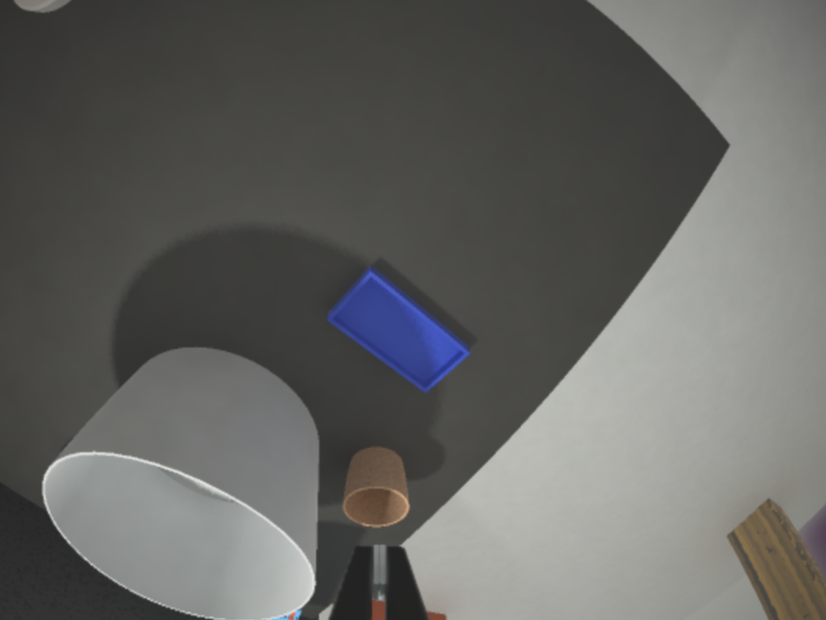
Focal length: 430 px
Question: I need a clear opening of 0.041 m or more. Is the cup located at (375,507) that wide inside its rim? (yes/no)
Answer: Yes

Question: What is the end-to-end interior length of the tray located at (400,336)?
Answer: 0.105 m

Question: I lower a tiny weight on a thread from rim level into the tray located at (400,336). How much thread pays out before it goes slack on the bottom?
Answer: 0.010 m

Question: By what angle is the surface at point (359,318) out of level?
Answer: 1 degree

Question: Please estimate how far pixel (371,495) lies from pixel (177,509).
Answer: 0.232 m

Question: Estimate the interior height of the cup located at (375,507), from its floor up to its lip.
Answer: 0.050 m

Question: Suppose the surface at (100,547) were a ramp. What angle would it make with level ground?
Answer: 86 degrees

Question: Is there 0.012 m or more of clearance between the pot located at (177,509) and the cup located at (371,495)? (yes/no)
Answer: Yes

